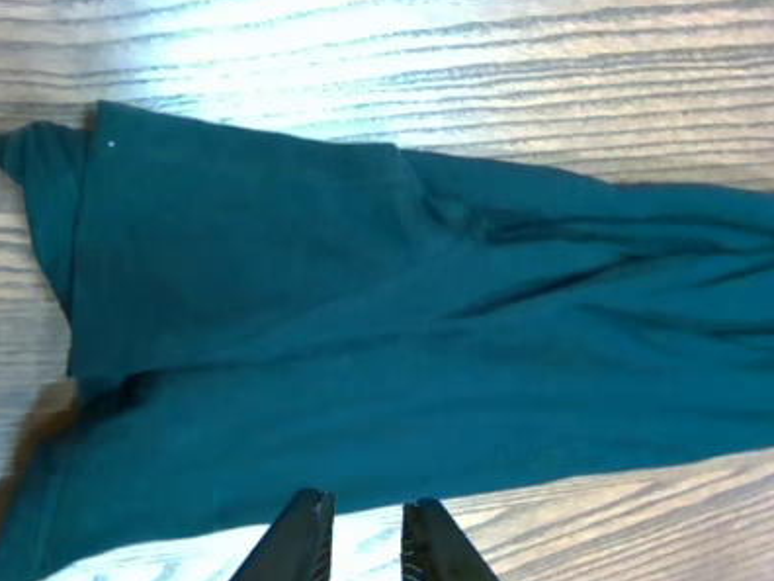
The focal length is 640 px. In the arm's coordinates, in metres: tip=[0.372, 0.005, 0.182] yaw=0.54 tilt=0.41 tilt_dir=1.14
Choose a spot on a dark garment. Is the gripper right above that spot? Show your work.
Dark garment: pixel (389, 325)
Where the gripper would land: (221, 286)
Gap right in the image ≈ 0.074 m
Gap up in the image ≈ -0.023 m
Image right, in the arm's axes = (cos(yaw), sin(yaw)) = (cos(0.54), sin(0.54)) = (0.858, 0.514)
Image up, in the arm's axes = (-sin(yaw), cos(yaw)) = (-0.514, 0.858)
Move = gap right · image right + gap up · image up = 0.074 · (0.858, 0.514) + (-0.023) · (-0.514, 0.858) = (0.075, 0.018) m
Goal = tip + move = (0.372, 0.005) + (0.075, 0.018) = (0.447, 0.023) m
Length of the move = √(0.075² + 0.018²) = 0.077 m
Lined up (within 0.02 m)? 0.077 ≥ 0.02, so no
